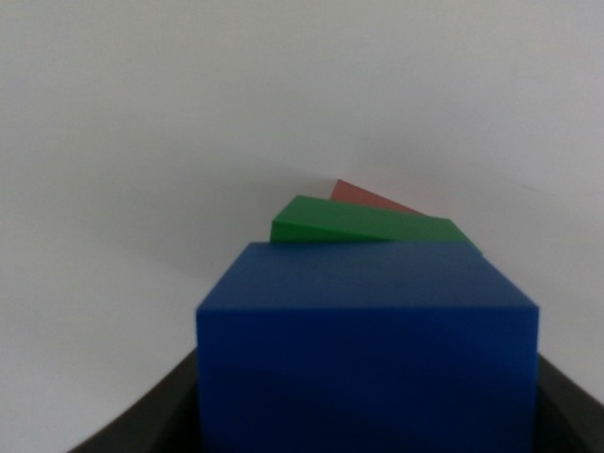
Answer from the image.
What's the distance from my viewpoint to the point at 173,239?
24.3 cm
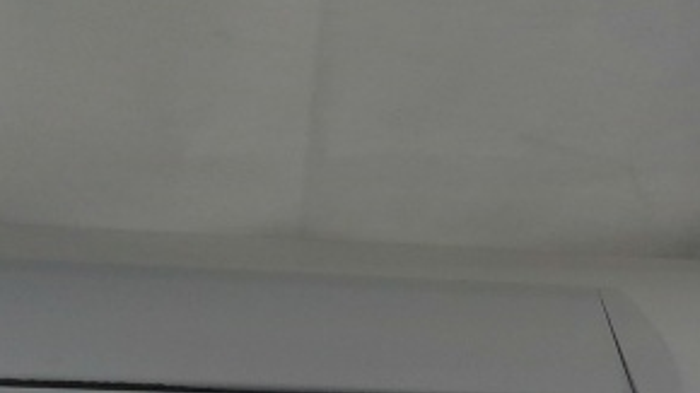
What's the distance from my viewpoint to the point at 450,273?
54.9 cm
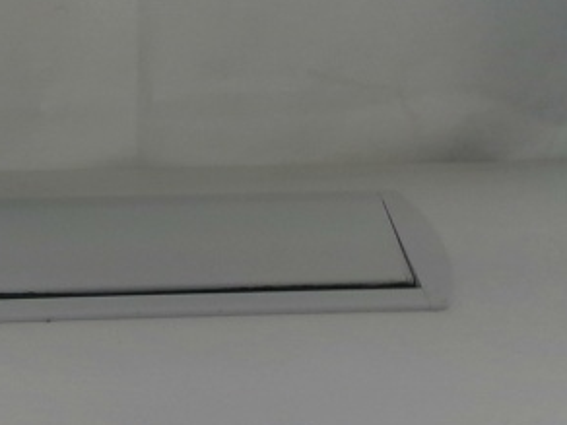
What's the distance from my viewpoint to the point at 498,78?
55.4 cm
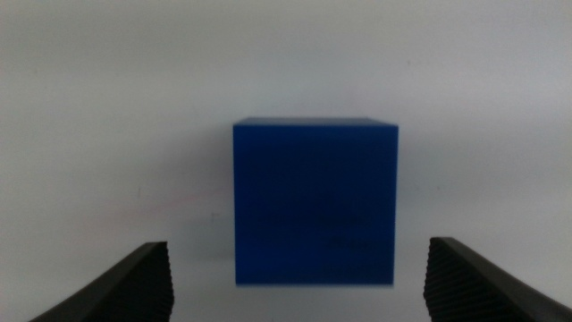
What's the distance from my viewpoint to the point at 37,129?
17.1 cm
